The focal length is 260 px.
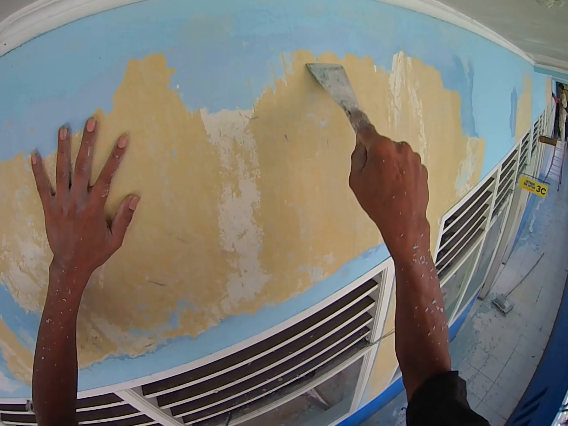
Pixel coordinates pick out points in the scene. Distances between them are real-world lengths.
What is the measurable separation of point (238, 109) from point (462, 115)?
0.737m

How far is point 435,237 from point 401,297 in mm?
634

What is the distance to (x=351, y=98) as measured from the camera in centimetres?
34.3

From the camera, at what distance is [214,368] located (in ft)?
1.709

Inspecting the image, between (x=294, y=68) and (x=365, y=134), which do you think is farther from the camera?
(x=294, y=68)

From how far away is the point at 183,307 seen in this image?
39.7 cm

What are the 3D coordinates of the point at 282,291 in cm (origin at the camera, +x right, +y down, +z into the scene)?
(-0.2, 15.2, 49.4)

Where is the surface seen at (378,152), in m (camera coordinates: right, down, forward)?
(0.099, -0.061, 0.258)

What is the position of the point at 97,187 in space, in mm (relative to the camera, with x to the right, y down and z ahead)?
(-215, -25, 249)

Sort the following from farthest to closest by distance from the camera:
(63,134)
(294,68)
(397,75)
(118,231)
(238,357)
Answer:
(238,357) > (397,75) > (294,68) > (118,231) > (63,134)

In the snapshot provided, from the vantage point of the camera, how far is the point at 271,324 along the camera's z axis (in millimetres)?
528

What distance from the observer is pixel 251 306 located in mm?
468

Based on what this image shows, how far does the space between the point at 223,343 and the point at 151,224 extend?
306mm

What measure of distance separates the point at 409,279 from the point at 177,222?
29.7 centimetres

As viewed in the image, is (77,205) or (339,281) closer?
(77,205)

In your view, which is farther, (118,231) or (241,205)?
(241,205)

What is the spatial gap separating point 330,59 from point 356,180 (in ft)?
0.694

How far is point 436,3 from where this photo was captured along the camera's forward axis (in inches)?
15.59

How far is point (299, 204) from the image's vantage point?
431mm

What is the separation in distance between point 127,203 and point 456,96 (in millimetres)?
845

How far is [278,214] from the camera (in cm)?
41.7

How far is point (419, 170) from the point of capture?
262 mm

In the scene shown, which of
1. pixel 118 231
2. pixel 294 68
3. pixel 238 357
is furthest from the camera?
pixel 238 357
